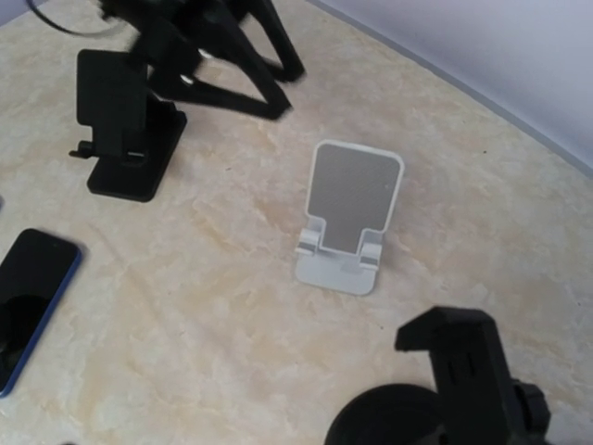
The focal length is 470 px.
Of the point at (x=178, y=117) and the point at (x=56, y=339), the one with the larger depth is the point at (x=178, y=117).
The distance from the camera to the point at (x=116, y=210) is 0.43 meters.
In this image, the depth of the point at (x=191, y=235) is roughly 0.42 meters.
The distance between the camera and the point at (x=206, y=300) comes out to 0.38 meters.
